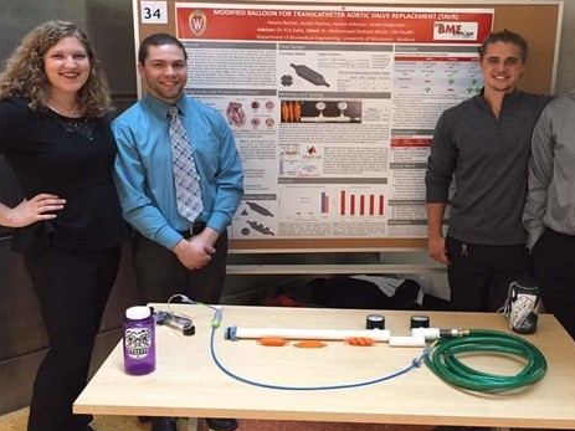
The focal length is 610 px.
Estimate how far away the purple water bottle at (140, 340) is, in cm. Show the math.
Endpoints: (139, 305), (138, 375)
Real span ≈ 17.8 cm
Span in pixels = √((139 - 138)² + (375 - 305)²) = 70 px
Depth = focal length × real span / span in pixels = 610 × 17.8 / 70 = 155.1 cm
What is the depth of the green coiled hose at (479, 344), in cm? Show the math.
Endpoints: (424, 362), (547, 362)
Real span ≈ 32.5 cm
Span in pixels = 547 - 424 = 123 px
Depth = focal length × real span / span in pixels = 610 × 32.5 / 123 = 161.2 cm
